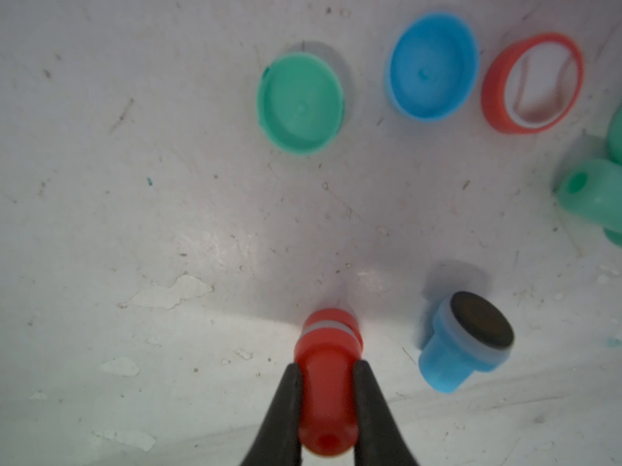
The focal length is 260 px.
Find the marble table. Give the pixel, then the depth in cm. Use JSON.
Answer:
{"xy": [119, 202], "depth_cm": 9.9}

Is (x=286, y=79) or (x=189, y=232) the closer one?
(x=286, y=79)

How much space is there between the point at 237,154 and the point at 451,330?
0.097 meters

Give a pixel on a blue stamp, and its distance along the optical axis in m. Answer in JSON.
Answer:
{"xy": [461, 342], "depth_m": 0.093}

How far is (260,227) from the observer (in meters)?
0.101

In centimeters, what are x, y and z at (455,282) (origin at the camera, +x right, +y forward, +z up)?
(6.1, 10.7, -1.9)

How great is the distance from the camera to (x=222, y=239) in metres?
0.103

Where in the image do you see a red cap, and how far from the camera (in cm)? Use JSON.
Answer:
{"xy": [533, 82], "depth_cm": 7.4}

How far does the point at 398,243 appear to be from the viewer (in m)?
0.101

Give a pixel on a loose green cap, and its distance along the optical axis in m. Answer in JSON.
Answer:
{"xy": [299, 103], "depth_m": 0.083}

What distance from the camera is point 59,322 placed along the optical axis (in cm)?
11.9

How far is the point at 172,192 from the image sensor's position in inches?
3.81

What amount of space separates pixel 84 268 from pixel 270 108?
95mm

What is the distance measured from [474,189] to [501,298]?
0.049 meters

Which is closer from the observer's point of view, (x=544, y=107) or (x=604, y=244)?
(x=544, y=107)

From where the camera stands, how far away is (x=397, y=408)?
133mm

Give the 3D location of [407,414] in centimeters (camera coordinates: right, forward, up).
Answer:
(5.0, 13.5, -8.8)

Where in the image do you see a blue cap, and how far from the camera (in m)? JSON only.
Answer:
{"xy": [432, 66], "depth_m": 0.078}

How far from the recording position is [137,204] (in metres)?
0.099

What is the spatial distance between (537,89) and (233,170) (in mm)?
100

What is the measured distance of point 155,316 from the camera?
0.382 ft

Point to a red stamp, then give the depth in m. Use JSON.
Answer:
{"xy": [329, 346], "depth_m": 0.090}
